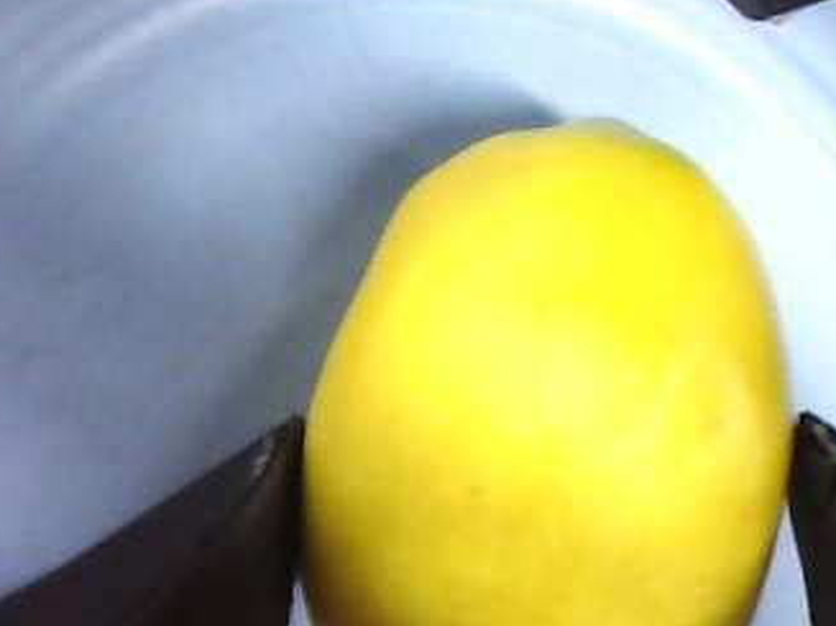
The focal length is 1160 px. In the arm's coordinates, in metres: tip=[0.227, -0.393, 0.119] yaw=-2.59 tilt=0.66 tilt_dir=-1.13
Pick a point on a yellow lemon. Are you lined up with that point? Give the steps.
Yellow lemon: pixel (545, 453)
Where the gripper would land if lowered vertically: (550, 455)
Error right in the image ≈ -0.003 m
Error up in the image ≈ -0.003 m
Image right, in the arm's axes = (cos(yaw), sin(yaw)) = (cos(-2.59), sin(-2.59)) = (-0.852, -0.524)
Image up, in the arm's axes = (-sin(yaw), cos(yaw)) = (0.524, -0.852)
Move = error right × image right + error up × image up = -0.003 × (-0.852, -0.524) + (-0.003) × (0.524, -0.852) = (0.001, 0.004) m
New position = tip + move = (0.227, -0.393) + (0.001, 0.004) = (0.228, -0.389) m
Distance to move = √(0.001² + 0.004²) = 0.004 m
Lined up (within 0.02 m)? 0.004 < 0.02, so yes
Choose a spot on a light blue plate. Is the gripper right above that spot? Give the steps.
Light blue plate: pixel (49, 118)
Where the gripper would land if lowered vertically: (550, 455)
Error right in the image ≈ -0.073 m
Error up in the image ≈ 0.055 m
Image right, in the arm's axes = (cos(yaw), sin(yaw)) = (cos(-2.59), sin(-2.59)) = (-0.852, -0.524)
Image up, in the arm's axes = (-sin(yaw), cos(yaw)) = (0.524, -0.852)
Move = error right × image right + error up × image up = -0.073 × (-0.852, -0.524) + 0.055 × (0.524, -0.852) = (0.091, -0.009) m
New position = tip + move = (0.227, -0.393) + (0.091, -0.009) = (0.318, -0.402) m
Distance to move = √(0.091² + (-0.009)²) = 0.091 m
Lined up (within 0.02 m)? 0.091 ≥ 0.02, so no
